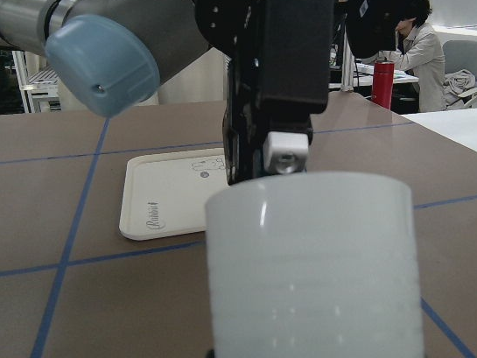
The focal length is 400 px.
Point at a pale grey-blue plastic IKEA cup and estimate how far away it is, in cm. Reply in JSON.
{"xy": [312, 259], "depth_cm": 13.0}
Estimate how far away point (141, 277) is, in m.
0.494
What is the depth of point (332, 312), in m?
0.128
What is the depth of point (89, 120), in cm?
111.0
